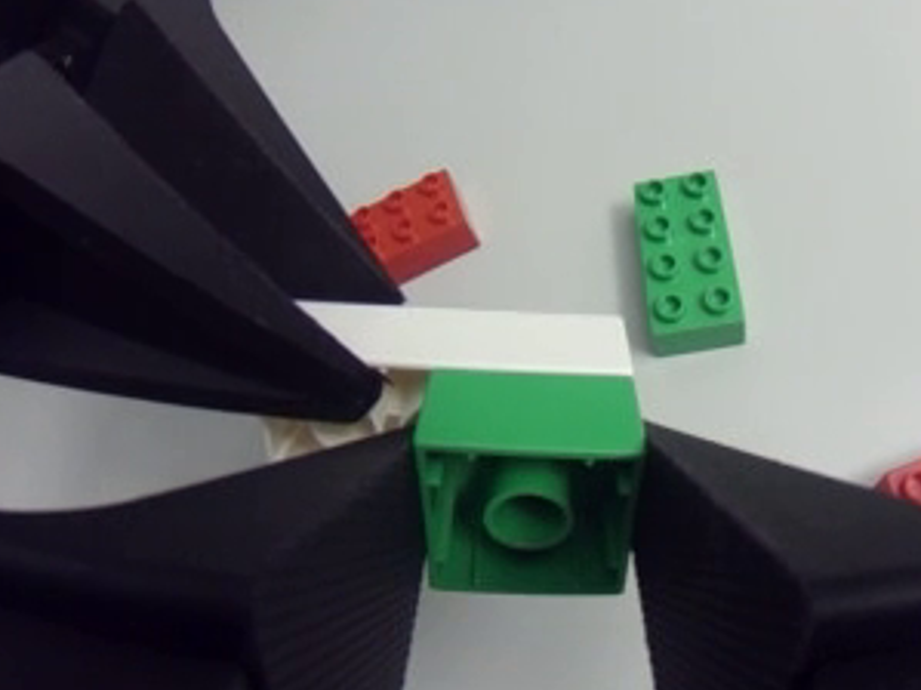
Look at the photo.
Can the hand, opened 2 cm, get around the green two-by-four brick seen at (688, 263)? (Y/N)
N

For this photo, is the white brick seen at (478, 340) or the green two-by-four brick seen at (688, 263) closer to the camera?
Should be the white brick.

